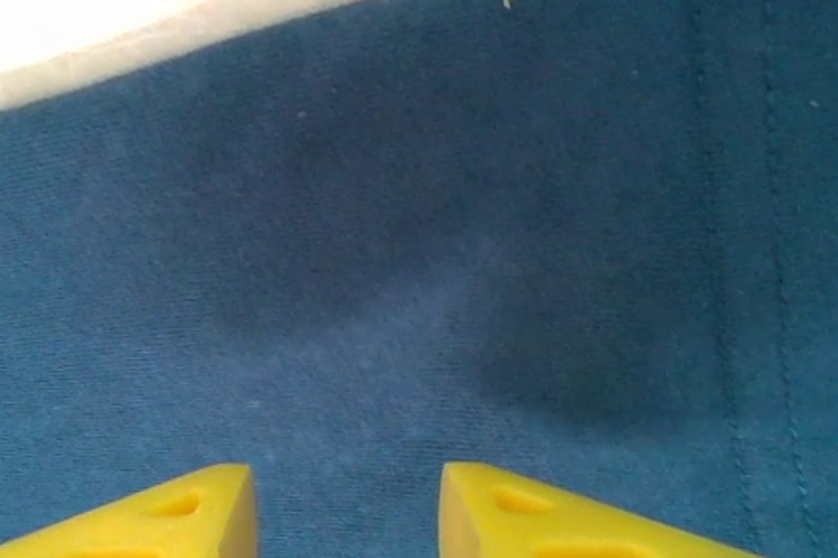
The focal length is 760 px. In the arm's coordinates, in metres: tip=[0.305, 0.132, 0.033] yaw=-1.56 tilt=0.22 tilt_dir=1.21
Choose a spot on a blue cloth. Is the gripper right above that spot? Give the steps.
Blue cloth: pixel (609, 234)
Where the gripper would land: (375, 396)
Gap right in the picture ≈ 0.030 m
Gap up in the picture ≈ 0.030 m
Picture right, in the arm's axes = (cos(yaw), sin(yaw)) = (cos(-1.56), sin(-1.56)) = (0.011, -1.000)
Picture up, in the arm's axes = (-sin(yaw), cos(yaw)) = (1.000, 0.011)
Move = gap right × picture right + gap up × picture up = 0.030 × (0.011, -1.000) + 0.030 × (1.000, 0.011) = (0.030, -0.030) m
Goal = tip + move = (0.305, 0.132) + (0.030, -0.030) = (0.335, 0.102) m
Distance to move = √(0.030² + (-0.030)²) = 0.042 m
Lined up (within 0.02 m)? 0.042 ≥ 0.02, so no
